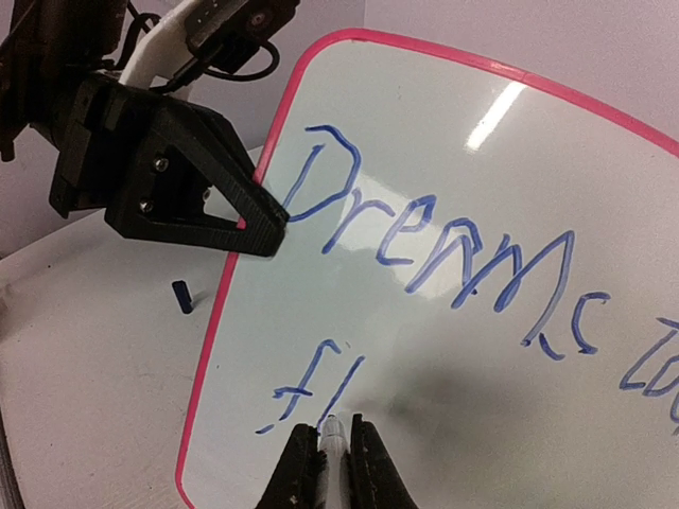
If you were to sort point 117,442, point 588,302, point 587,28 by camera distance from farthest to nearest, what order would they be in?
point 587,28
point 117,442
point 588,302

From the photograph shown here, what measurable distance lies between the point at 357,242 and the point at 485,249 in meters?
0.049

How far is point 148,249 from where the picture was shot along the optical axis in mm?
418

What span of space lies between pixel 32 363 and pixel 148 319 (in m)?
0.147

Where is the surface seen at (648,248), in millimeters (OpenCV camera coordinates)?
(112, -2, 96)

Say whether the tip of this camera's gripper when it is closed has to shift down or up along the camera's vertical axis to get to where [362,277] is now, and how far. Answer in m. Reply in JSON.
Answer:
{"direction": "up", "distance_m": 0.042}

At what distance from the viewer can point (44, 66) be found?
0.468 feet

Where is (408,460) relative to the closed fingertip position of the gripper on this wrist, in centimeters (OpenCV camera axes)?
(3.0, 3.6, 4.1)

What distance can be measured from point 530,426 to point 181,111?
0.192 metres

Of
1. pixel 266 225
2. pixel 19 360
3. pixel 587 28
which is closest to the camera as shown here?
pixel 266 225

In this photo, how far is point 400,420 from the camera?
5.35 inches

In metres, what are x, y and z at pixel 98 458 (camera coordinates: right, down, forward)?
(-0.197, 0.173, 0.232)

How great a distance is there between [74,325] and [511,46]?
668mm

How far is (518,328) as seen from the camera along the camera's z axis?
0.117 m

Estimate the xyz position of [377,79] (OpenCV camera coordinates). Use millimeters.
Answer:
(18, -70, 135)

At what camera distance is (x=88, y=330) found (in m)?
0.324

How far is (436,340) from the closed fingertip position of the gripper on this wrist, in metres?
0.055

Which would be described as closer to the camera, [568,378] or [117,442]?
[568,378]

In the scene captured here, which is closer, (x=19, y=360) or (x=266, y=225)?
(x=266, y=225)

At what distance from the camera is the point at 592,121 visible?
0.102 metres

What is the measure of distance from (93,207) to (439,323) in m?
0.161

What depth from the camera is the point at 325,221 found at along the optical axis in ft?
0.480

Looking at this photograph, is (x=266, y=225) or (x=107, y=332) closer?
(x=266, y=225)

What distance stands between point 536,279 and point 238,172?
12.4 cm

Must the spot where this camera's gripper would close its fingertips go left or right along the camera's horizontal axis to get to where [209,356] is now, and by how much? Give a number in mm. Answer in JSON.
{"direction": "left", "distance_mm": 65}

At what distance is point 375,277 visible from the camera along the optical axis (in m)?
0.139

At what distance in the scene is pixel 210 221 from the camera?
0.554 ft
